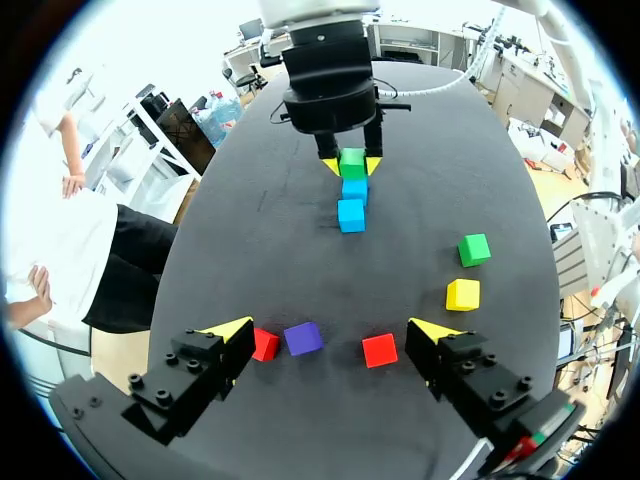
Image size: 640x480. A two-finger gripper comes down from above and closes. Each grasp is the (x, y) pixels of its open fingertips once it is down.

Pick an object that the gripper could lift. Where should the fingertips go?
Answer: [[354, 354], [402, 343]]

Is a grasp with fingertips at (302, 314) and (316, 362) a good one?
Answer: Yes

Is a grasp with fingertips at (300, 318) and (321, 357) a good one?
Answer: Yes

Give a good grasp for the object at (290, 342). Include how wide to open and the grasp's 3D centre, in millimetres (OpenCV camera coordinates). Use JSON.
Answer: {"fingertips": [[285, 345], [328, 331]], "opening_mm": 53, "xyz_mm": [-26, 106, 217]}

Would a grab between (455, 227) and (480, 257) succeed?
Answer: No

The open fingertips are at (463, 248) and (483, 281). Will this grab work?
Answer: No

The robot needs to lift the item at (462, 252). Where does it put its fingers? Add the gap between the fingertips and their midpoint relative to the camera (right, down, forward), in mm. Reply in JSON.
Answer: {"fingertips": [[466, 231], [480, 276]], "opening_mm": 63, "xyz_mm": [182, 11, 221]}

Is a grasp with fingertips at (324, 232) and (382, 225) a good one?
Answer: Yes

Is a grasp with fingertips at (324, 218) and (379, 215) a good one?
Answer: Yes

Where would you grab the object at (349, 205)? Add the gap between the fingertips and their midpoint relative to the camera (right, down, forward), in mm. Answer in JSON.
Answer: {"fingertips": [[331, 221], [372, 218]], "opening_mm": 52, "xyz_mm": [29, -32, 268]}

